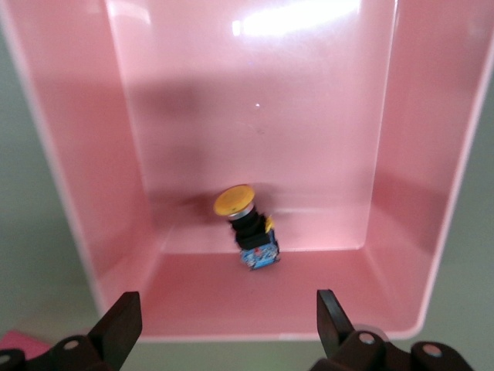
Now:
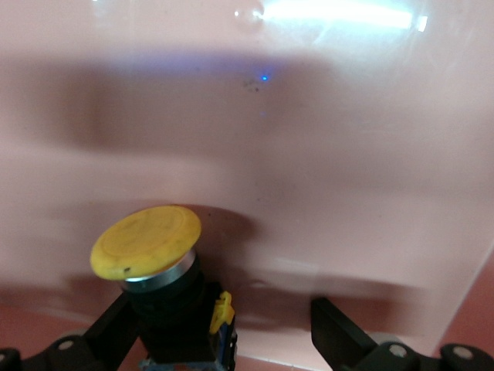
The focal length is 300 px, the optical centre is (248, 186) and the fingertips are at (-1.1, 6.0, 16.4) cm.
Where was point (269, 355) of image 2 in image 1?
[294, 247]
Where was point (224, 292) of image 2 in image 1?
[268, 217]
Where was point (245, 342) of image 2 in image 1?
[282, 243]
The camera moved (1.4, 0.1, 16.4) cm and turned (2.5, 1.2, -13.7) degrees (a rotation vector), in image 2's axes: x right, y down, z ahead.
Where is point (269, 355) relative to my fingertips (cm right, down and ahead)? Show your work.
Same point in image 1: (294, 247)
Lens distortion: small
Corrected for the turn = (294, 247) rotated by (-2.5, -1.2, 13.7) degrees = (271, 269)
Parallax in y = 269 - 355 = -86 px
Pixels from centre = 269 - 186 = 83 px
Depth = (focal length × move down - pixels from centre × move ahead) / parallax = (300 × 0.1 - 83 × 16.4) / (-86) = (30 - 1361.2) / (-86) = -1331.2 / (-86) = 15.5 cm
Right of the camera = (x - centre x) × depth / focal length = (269 - 248) × 15.5 / 300 = 1.1 cm
Down from the camera = (y - centre y) × depth / focal length = (355 - 186) × 15.5 / 300 = 8.7 cm
From the fingertips = (right, down, depth) - fingertips = (1.1, 8.7, 15.5) - (-1.1, 6.0, 16.4) = (2.2, 2.7, -0.9) cm
Is that point where the fingertips would close? no
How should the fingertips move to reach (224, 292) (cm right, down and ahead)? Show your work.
Same point in image 1: (268, 217)
Lens distortion: small
Corrected for the turn = (268, 217) rotated by (-2.5, -1.2, 13.7) degrees = (252, 233)
Parallax in y = 233 - 292 = -59 px
Pixels from centre = 233 - 186 = 47 px
Depth = (focal length × move down - pixels from centre × move ahead) / parallax = (300 × 0.1 - 47 × 16.4) / (-59) = (30 - 770.8) / (-59) = -740.8 / (-59) = 12.6 cm
Right of the camera = (x - centre x) × depth / focal length = (224 - 248) × 12.6 / 300 = -1.0 cm
Down from the camera = (y - centre y) × depth / focal length = (292 - 186) × 12.6 / 300 = 4.5 cm
From the fingertips = (right, down, depth) - fingertips = (-1.0, 4.5, 12.6) - (-1.1, 6.0, 16.4) = (0.1, -1.5, -3.8) cm
Is that point where the fingertips would close? no
